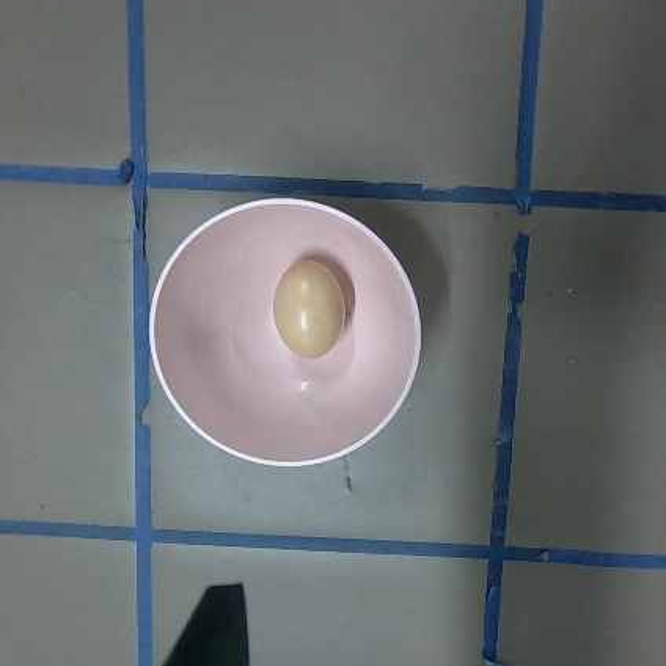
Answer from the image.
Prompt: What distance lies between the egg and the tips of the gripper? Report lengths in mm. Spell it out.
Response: Two hundred eighty-six millimetres

